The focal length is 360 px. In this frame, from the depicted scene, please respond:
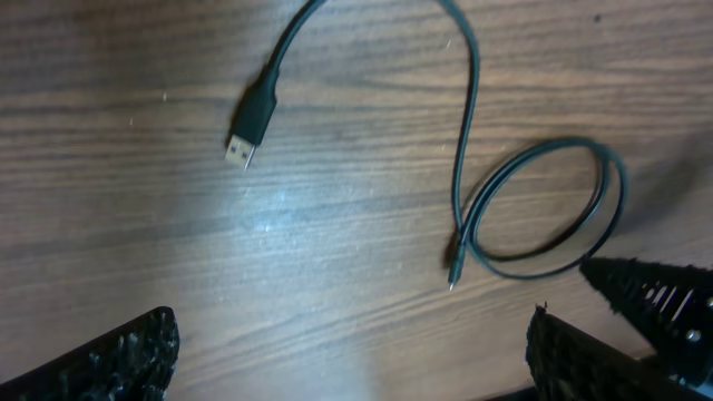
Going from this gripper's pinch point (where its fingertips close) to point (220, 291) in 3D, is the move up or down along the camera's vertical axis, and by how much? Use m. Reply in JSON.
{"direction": "down", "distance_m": 0.024}

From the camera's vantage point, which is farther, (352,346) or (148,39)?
(352,346)

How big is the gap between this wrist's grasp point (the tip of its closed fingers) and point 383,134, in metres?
0.124

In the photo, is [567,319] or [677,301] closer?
[677,301]

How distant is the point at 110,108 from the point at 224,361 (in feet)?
0.635

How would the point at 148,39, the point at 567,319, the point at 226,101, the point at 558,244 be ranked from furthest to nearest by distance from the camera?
the point at 567,319
the point at 558,244
the point at 226,101
the point at 148,39

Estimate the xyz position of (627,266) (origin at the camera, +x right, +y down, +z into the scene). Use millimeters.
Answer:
(172, 42, 229)

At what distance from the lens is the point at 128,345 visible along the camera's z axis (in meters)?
0.075

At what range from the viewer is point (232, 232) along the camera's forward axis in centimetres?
20.8

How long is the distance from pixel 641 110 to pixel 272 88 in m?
0.231

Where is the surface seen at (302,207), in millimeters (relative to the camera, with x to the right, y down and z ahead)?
(-32, 4, 210)

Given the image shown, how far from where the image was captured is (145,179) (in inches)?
7.04

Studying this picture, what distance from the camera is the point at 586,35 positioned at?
19.3cm

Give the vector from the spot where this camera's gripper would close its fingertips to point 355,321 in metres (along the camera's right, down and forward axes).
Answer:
(0.000, 0.059, 0.182)

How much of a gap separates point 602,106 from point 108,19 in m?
0.262

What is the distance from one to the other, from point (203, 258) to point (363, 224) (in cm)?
9.8

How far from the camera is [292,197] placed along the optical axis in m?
0.205

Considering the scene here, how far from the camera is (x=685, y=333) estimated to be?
0.203 meters

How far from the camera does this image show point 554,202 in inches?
10.13

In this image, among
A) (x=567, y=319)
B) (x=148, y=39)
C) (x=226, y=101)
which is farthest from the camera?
(x=567, y=319)

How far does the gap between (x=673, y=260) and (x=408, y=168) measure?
1.018 ft

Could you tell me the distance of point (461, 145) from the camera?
210 millimetres

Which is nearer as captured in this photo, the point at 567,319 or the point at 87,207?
the point at 87,207

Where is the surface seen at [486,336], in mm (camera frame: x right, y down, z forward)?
(119, 126, 335)

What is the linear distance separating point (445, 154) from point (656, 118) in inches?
5.97

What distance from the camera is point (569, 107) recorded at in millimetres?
216

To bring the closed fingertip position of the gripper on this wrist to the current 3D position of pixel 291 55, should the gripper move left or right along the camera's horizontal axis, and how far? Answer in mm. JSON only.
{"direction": "left", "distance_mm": 29}
